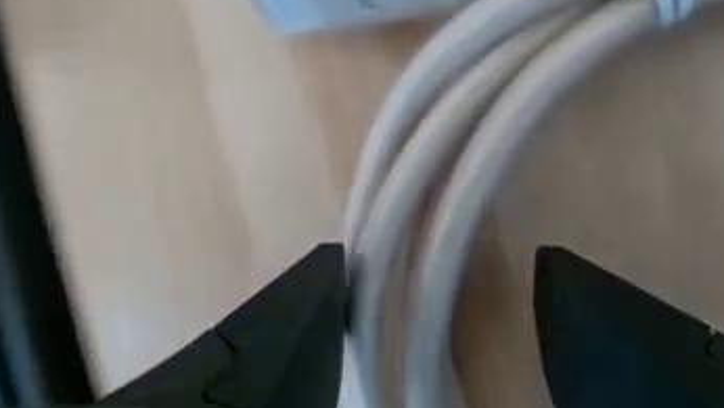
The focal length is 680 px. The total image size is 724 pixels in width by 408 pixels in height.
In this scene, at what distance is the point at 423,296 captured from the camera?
0.103 metres

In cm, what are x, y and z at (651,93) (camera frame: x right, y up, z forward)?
(4.6, 1.8, 10.6)

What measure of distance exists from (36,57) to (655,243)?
0.433ft

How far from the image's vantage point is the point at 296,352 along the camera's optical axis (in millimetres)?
72

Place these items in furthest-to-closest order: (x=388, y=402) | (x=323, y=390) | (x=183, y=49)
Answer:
1. (x=183, y=49)
2. (x=388, y=402)
3. (x=323, y=390)

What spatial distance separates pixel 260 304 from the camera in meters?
0.083

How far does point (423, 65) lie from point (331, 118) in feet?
0.103

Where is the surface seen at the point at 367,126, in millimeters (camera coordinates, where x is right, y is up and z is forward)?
(1, 14, 125)

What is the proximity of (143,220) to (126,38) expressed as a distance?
0.038 metres

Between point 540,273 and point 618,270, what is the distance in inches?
0.67

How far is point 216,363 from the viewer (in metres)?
0.069

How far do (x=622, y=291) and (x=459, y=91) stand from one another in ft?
0.115

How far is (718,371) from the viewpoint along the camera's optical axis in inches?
2.63

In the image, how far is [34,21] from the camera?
0.491ft

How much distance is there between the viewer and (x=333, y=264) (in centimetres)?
9.7

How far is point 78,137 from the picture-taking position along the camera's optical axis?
14.8cm

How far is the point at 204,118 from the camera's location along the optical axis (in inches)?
5.38

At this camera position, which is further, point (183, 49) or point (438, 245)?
point (183, 49)

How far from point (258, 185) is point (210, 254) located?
0.018m

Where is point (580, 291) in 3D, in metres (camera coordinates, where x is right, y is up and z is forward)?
(0.028, -0.011, 0.088)

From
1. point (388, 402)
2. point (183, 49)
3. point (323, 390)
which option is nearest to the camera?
point (323, 390)
